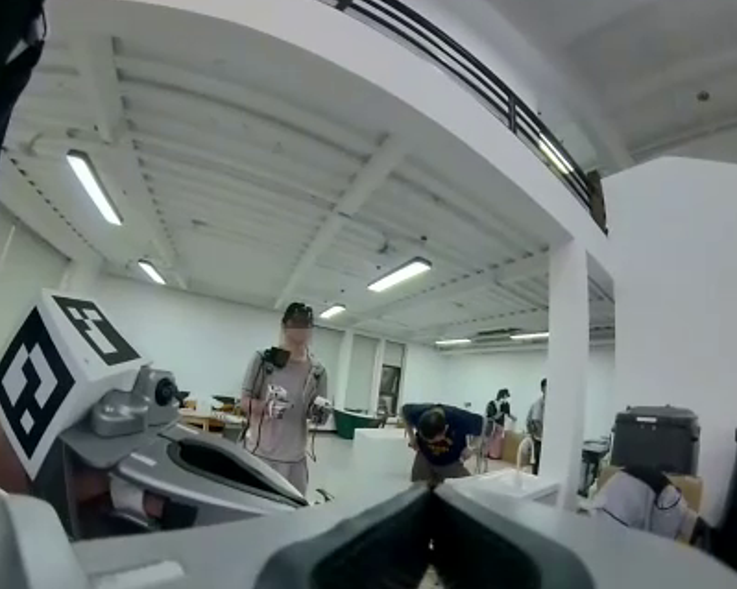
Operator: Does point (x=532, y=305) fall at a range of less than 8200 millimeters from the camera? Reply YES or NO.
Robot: YES.
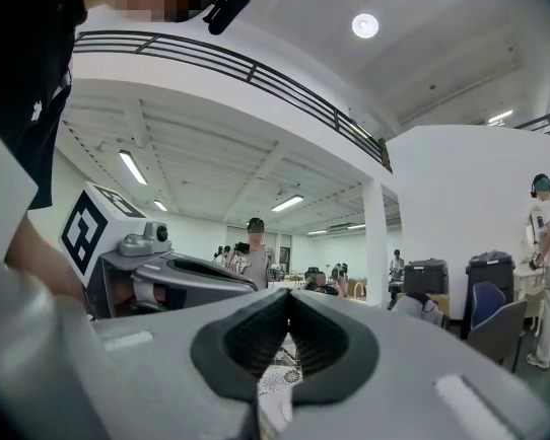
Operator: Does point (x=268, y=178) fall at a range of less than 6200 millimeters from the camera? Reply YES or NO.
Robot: YES.
